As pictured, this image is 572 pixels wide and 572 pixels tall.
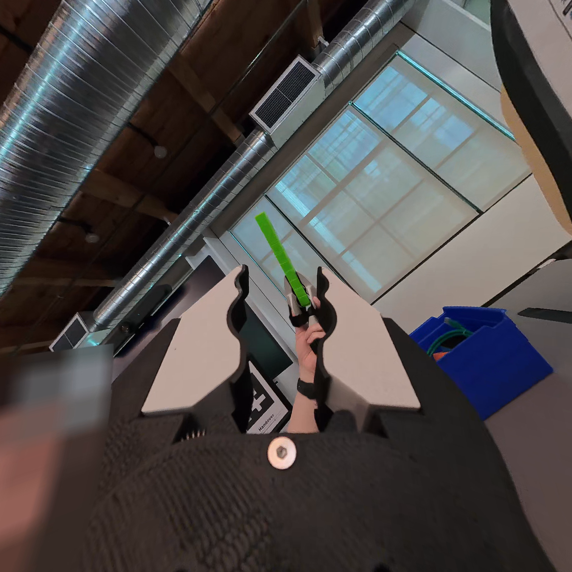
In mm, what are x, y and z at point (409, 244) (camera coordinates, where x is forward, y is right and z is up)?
(2774, 1427, 484)

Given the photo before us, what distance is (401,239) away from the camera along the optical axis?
2.799m

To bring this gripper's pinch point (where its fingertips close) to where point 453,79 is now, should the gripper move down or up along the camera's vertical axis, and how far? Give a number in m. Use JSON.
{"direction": "up", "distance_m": 2.235}

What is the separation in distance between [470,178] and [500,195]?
344 millimetres

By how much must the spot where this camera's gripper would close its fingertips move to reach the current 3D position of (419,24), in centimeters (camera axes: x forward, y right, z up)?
(246.9, 146.5, 284.7)

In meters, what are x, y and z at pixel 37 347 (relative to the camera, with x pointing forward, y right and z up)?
(3.306, -3.425, -0.843)

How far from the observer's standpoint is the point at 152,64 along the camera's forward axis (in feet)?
4.590

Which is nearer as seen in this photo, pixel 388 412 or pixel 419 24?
pixel 388 412

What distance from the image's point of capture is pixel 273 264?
3.266 meters

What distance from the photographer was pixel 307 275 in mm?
3119

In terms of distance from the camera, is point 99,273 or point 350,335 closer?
point 350,335

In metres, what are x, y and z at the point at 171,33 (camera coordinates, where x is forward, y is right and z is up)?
(1.343, -0.643, 1.415)

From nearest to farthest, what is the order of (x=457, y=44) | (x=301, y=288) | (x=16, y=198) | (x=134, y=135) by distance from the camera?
(x=301, y=288)
(x=16, y=198)
(x=134, y=135)
(x=457, y=44)

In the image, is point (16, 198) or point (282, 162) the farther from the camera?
point (282, 162)

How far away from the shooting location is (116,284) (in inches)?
129.97

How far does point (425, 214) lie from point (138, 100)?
9.233ft

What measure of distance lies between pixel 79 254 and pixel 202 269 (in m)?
2.294

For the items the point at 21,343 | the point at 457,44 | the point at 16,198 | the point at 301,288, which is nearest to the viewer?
the point at 301,288

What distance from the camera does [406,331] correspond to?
2.683m

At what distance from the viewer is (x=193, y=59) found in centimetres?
213.4

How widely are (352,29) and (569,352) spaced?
10.149 feet

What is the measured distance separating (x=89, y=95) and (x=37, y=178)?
0.597 m

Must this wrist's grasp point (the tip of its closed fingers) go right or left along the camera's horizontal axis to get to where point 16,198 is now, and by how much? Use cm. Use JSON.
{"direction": "left", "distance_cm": 164.9}

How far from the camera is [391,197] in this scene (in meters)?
2.846

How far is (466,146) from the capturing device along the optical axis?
2629 mm

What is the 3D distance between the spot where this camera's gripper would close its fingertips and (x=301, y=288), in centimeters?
32.1

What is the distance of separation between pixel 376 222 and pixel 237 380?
10.274 ft
